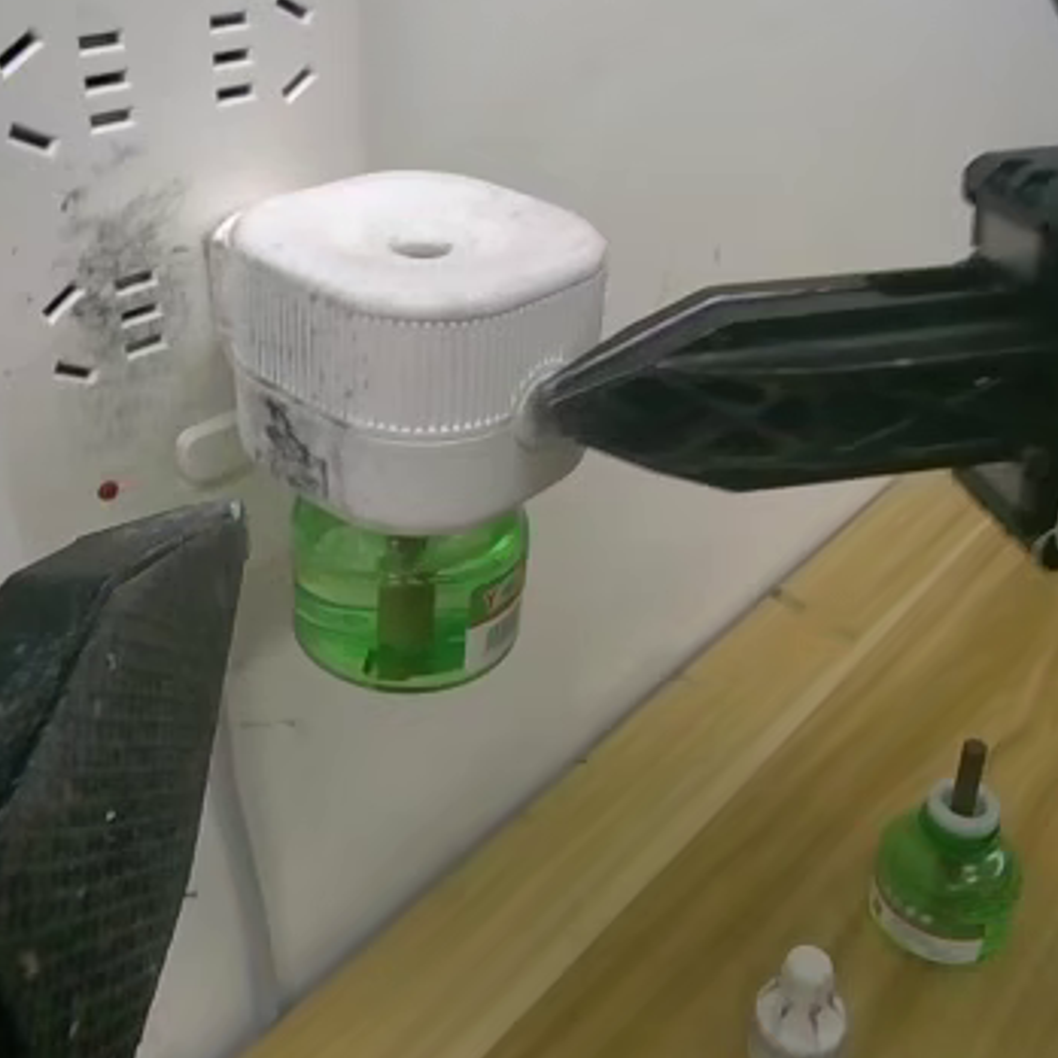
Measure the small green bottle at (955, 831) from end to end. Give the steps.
Actual size ~ 7.3 cm
Edges: (934, 962), (971, 740)
Apparent size = sqrt((971 - 934)**2 + (962 - 740)**2) = 225 px
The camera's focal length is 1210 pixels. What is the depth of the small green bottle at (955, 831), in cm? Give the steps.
Depth = focal length * actual size / apparent size = 1210 * 7.3 / 225 = 39.3 cm
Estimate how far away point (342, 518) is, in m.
0.198
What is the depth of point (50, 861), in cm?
6.4
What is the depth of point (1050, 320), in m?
0.173
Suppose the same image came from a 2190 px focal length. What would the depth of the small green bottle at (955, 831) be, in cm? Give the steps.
Depth = focal length * actual size / apparent size = 2190 * 7.3 / 225 = 71.1 cm
